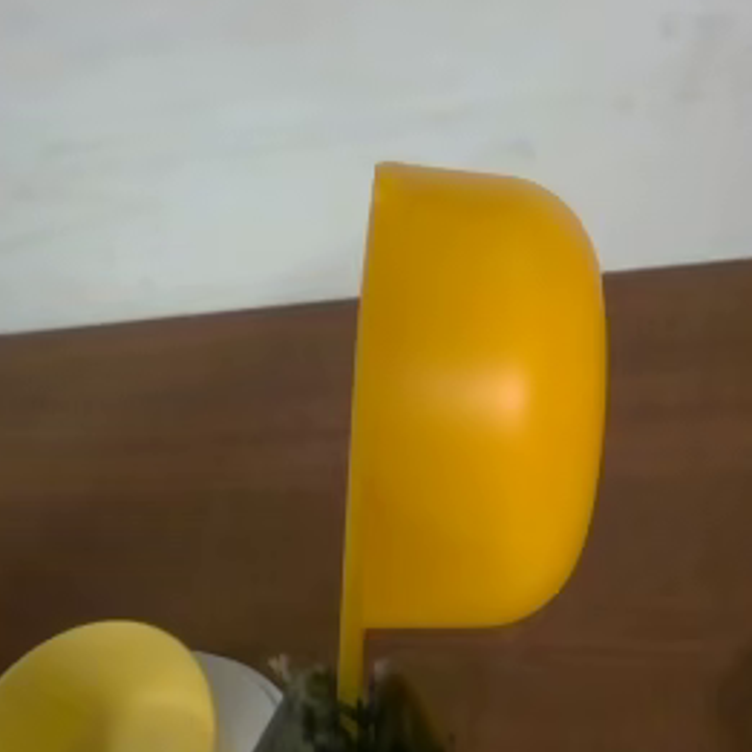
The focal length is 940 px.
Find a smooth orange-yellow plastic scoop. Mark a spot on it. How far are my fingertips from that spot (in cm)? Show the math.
Where the fingertips would meet: pixel (364, 716), depth ≈ 9.5 cm
Smooth orange-yellow plastic scoop: pixel (479, 332), depth ≈ 10.0 cm
Forward = object depth - fingertip depth = 10.0 - 9.5 = 0.5 cm
Right of the fingertips ≈ 1.2 cm
Down from the fingertips ≈ -3.9 cm
Straight-line distance = √(forward² + right² + down²) = √(0.5² + 1.2² + (-3.9)²) = 4.1 cm
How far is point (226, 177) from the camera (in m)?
0.56
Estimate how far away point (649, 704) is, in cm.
39.9
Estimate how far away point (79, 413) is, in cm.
62.5
